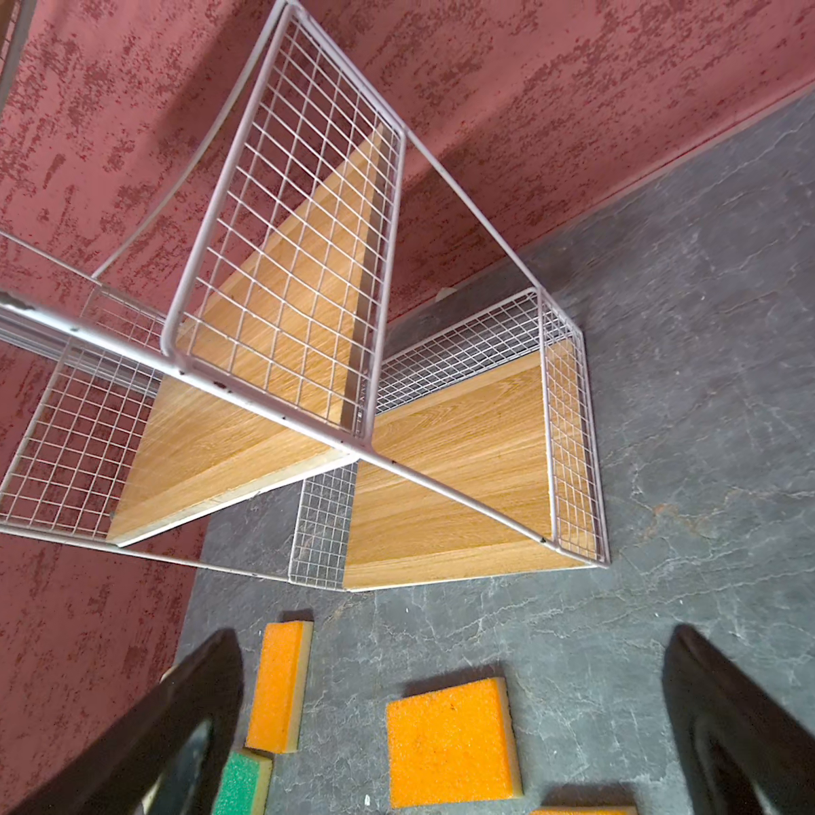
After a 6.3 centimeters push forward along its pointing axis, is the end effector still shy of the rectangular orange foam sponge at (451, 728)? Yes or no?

Yes.

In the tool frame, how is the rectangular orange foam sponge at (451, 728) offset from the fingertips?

Right 0.7 centimeters, then down 28.8 centimeters, then forward 14.7 centimeters.

